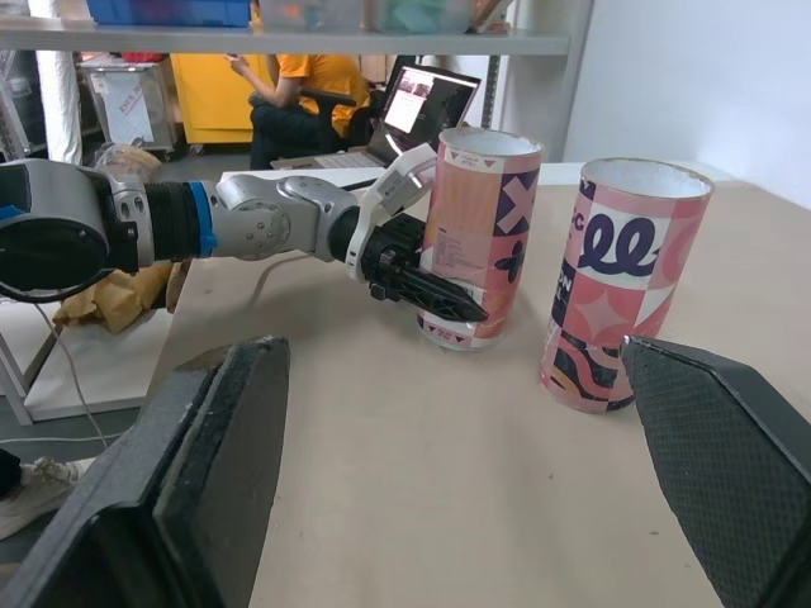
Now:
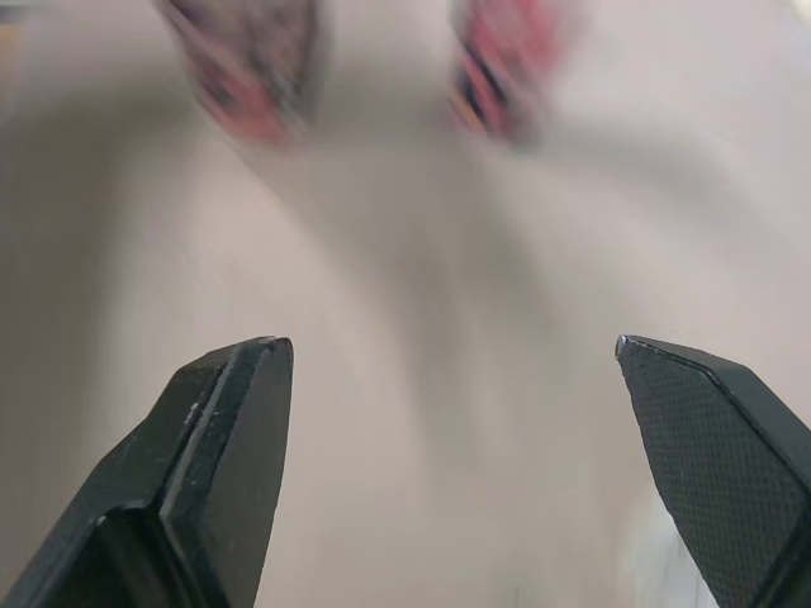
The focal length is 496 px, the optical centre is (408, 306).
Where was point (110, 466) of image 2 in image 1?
on the gripper
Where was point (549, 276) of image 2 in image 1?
[670, 567]
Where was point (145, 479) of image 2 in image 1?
on the gripper
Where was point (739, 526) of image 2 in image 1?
on the gripper
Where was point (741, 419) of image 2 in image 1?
on the gripper
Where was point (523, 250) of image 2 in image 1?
[636, 531]
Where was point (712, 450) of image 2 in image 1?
on the gripper
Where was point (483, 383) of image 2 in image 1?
out of view
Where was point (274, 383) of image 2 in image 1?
on the gripper
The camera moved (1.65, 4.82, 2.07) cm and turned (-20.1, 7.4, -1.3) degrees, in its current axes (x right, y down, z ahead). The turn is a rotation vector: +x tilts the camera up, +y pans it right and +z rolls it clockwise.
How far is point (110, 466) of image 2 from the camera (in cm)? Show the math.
Same point in image 1: it moves with the camera, so can't triangulate
Estimated depth ≈ 5.9 cm
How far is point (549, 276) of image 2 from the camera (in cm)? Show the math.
Same point in image 1: (670, 567)
Lens distortion: small
Corrected for the turn = (670, 567) rotated by (20.1, -7.4, 1.3) degrees = (567, 369)
Parallax in y = 369 − 276 = 93 px
Pixels from centre = 369 − 306 = 63 px
Depth = (focal length × move down − pixels from centre × move ahead) ÷ parallax = (496 × 4.82 − 63 × 2.07) ÷ 93 = (2390.72 − 130.41) ÷ 93 = 2260.31 ÷ 93 = 24.3 cm
